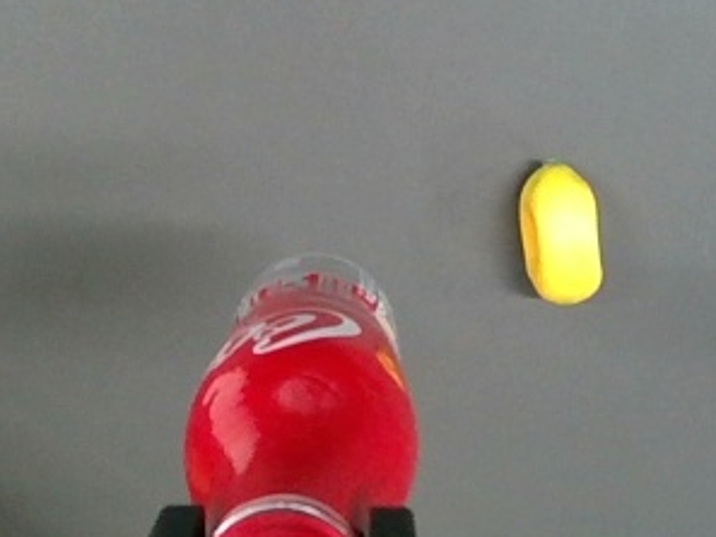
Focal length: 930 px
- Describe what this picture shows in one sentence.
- Seen from above, a red bottle with white lettering sits between dark gripper tips at the bottom of the view, while a smooth yellow oblong object lies on the plain grey surface to the right.
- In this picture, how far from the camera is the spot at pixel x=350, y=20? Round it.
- 53 cm
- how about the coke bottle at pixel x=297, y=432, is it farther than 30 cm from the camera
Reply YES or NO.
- NO
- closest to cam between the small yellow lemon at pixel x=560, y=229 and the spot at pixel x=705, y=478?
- the small yellow lemon at pixel x=560, y=229
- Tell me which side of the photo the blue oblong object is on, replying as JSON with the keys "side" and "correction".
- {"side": "right", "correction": "The oblong object is yellow, not blue."}
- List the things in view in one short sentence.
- A red bottle with white lettering, a yellow oblong object, and the dark tips of a gripper are in view over a grey surface.
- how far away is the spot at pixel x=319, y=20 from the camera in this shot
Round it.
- 53 cm
